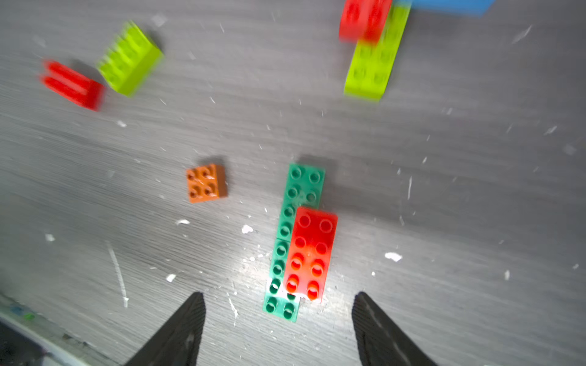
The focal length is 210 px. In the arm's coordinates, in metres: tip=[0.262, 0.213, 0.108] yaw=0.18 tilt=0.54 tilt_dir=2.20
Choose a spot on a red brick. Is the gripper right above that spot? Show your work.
Red brick: at (312, 250)
Spot straight below the gripper: (304, 256)
Gap right in the picture ≈ 0.006 m
Gap up in the picture ≈ 0.004 m
Picture right, in the arm's axes = (cos(yaw), sin(yaw)) = (cos(0.18), sin(0.18)) = (0.984, 0.179)
Picture up, in the arm's axes = (-sin(yaw), cos(yaw)) = (-0.179, 0.984)
Move = gap right × picture right + gap up × picture up = 0.006 × (0.984, 0.179) + 0.004 × (-0.179, 0.984) = (0.005, 0.005) m
Goal = tip + move = (0.262, 0.213) + (0.005, 0.005) = (0.267, 0.218) m
Distance to move = √(0.005² + 0.005²) = 0.007 m
Lined up (within 0.02 m)? 0.007 < 0.02, so yes
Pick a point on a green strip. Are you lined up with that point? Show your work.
Green strip: at (301, 186)
Spot straight below the gripper: (304, 256)
Gap right in the picture ≈ -0.006 m
Gap up in the picture ≈ 0.050 m
Picture right, in the arm's axes = (cos(yaw), sin(yaw)) = (cos(0.18), sin(0.18)) = (0.984, 0.179)
Picture up, in the arm's axes = (-sin(yaw), cos(yaw)) = (-0.179, 0.984)
Move = gap right × picture right + gap up × picture up = -0.006 × (0.984, 0.179) + 0.050 × (-0.179, 0.984) = (-0.015, 0.048) m
Goal = tip + move = (0.262, 0.213) + (-0.015, 0.048) = (0.247, 0.261) m
Distance to move = √((-0.015)² + 0.048²) = 0.050 m
Lined up (within 0.02 m)? 0.050 ≥ 0.02, so no
